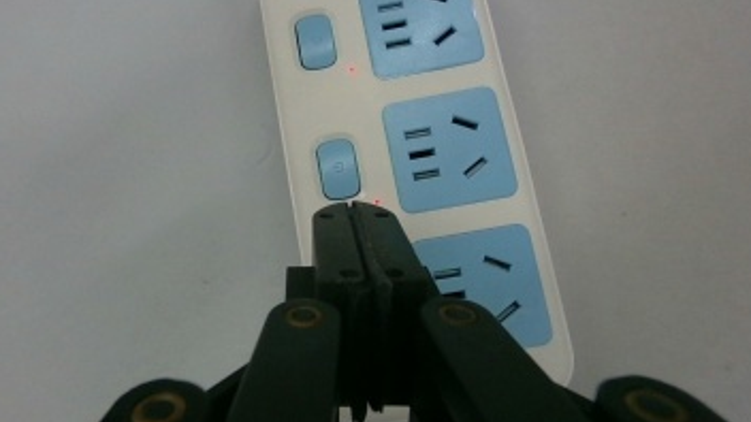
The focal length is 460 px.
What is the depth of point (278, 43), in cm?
14.8
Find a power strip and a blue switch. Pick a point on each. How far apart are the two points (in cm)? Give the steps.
Power strip: at (400, 122), depth: about 14.0 cm
Blue switch: at (338, 160), depth: about 14.0 cm
Offset in the image plane: about 2.2 cm
Depth offset = 14.0 - 14.0 = 0.0 cm
Distance = sqrt(offset in the image plane^2 + depth offset^2) = sqrt(2.2^2 + 0.0^2) = 2.2 cm
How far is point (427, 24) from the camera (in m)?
0.14
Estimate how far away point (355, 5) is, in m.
0.15
